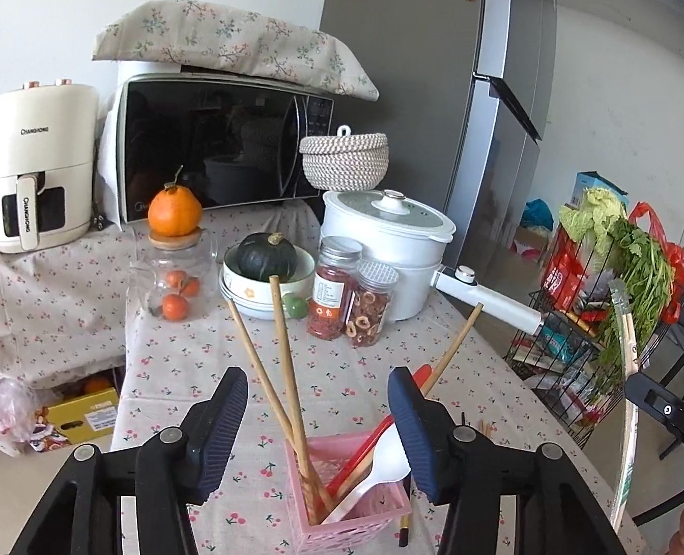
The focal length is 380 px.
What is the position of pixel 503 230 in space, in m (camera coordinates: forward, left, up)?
(1.065, -0.611, 0.183)

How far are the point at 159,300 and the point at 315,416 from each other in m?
0.290

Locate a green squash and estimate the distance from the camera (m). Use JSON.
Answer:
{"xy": [268, 267], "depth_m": 0.467}

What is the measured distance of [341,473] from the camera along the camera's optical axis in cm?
21.7

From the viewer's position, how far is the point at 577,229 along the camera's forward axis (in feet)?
1.376

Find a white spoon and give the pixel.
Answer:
(372, 472)

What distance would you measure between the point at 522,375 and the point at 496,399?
0.820 feet

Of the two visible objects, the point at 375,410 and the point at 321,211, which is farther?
the point at 321,211

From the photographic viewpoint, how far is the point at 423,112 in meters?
0.689

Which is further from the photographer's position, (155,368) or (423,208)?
(423,208)

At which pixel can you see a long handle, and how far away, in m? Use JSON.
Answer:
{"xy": [496, 306], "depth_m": 0.479}

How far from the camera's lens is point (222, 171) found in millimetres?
543

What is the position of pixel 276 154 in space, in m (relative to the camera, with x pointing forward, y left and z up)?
(0.617, 0.135, 0.261)

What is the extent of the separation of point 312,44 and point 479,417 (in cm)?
72.7

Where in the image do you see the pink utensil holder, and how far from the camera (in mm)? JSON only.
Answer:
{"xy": [354, 526], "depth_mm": 154}

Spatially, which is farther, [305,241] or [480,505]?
[305,241]

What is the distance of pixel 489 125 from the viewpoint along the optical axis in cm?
59.1

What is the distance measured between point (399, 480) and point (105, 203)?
2.096 ft

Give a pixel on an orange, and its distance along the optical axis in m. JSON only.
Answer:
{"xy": [175, 277], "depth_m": 0.415}

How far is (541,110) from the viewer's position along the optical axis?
0.936 m

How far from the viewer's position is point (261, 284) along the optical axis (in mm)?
439

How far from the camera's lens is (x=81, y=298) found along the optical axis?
0.427 m
